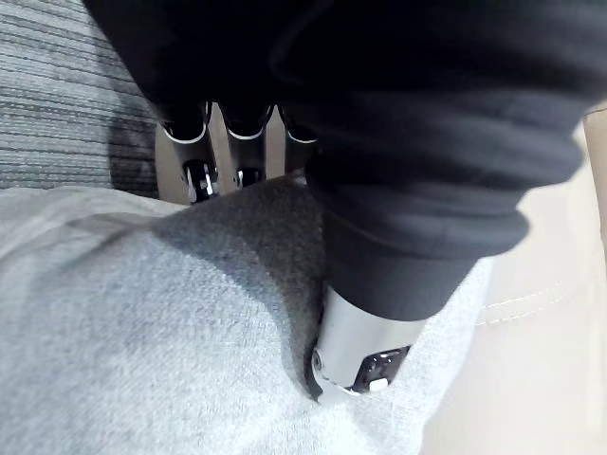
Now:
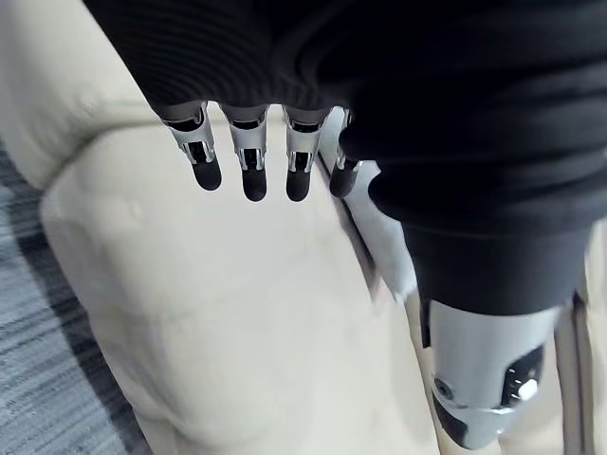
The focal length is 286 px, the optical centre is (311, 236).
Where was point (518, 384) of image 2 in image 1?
on the gripper
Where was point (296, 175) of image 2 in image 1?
moved
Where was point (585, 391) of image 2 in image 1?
out of view
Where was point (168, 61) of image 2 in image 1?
on the gripper
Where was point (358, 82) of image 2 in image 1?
on the gripper
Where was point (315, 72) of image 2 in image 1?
on the gripper
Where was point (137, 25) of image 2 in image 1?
on the gripper
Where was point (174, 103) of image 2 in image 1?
on the gripper
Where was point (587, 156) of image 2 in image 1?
on the gripper
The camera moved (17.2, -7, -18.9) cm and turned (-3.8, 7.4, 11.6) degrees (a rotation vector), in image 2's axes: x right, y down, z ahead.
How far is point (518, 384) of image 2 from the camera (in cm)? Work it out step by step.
Match in image 1: it moves with the camera, so can't triangulate
Estimated depth: about 8.1 cm
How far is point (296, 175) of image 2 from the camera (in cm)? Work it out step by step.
Match in image 1: it moved, so can't triangulate
Estimated depth: about 16.9 cm
